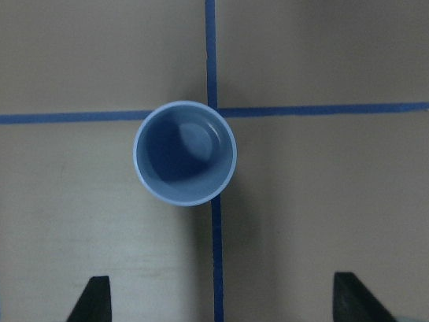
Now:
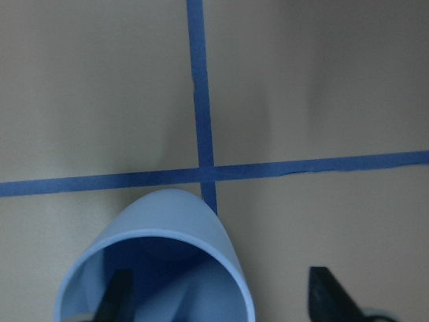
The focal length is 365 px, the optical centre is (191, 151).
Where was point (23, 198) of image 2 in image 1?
[94, 124]
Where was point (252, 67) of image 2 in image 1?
[244, 47]
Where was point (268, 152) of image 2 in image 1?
[252, 101]
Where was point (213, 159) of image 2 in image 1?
[218, 104]
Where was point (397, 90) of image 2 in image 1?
[334, 66]
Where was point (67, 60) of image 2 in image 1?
[131, 37]
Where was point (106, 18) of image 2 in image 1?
[157, 14]
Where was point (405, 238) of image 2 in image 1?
[340, 163]
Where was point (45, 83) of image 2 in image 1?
[116, 51]
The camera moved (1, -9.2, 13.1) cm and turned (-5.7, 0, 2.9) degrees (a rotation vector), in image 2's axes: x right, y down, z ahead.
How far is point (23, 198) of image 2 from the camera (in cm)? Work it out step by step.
Match in image 1: (94, 124)
Lens distortion: small
With the camera's turn undone = (94, 124) rotated by (5.7, 0, -2.9) degrees = (91, 92)
Disparity in y = 92 - 198 = -106 px
Pixels from centre = 92 - 151 = -59 px
Depth = (focal length × move down - pixels from centre × move ahead) / disparity = (365 × (-9.2) - (-59) × 13.1) / (-106) = (-3358 - (-772.9)) / (-106) = -2585.1 / (-106) = 24.4 cm
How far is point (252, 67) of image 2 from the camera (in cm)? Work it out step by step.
Match in image 1: (244, 47)
Lens distortion: small
With the camera's turn undone = (244, 47) rotated by (5.7, 0, -2.9) degrees = (239, 4)
Disparity in y = 4 - 67 = -63 px
Pixels from centre = 4 - 151 = -147 px
Depth = (focal length × move down - pixels from centre × move ahead) / disparity = (365 × (-9.2) - (-147) × 13.1) / (-63) = (-3358 - (-1925.7)) / (-63) = -1432.3 / (-63) = 22.7 cm
